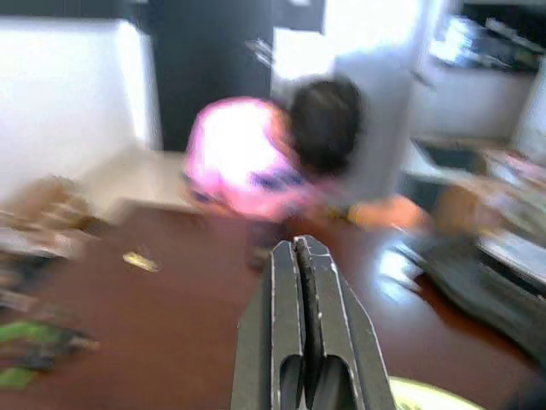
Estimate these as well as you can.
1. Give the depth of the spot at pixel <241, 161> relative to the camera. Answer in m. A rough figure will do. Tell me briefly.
Close to 0.92m.
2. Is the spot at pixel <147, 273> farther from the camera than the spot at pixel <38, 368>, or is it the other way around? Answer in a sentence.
The spot at pixel <147, 273> sits farther back.
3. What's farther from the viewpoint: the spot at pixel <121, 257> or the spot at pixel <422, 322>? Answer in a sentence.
The spot at pixel <121, 257> is farther.
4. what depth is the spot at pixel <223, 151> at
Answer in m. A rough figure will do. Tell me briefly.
About 0.93m.
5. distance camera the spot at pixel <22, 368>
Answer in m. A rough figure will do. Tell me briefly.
Close to 0.44m.
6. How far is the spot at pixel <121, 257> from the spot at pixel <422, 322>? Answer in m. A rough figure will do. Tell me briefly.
Best guess: 0.54m.
